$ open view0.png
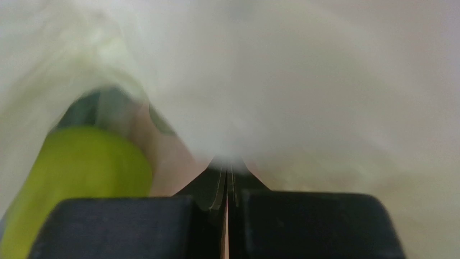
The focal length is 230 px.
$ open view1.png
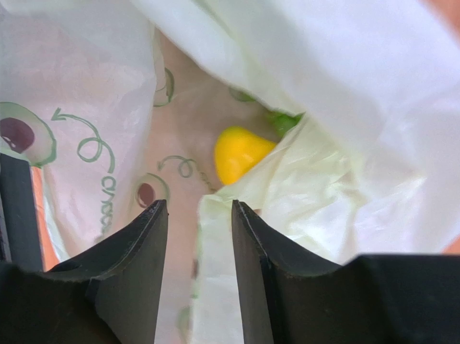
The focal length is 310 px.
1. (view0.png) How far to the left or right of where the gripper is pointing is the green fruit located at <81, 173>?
Probably 89mm to the left.
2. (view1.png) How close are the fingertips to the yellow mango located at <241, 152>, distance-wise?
The yellow mango located at <241, 152> is 149mm away.
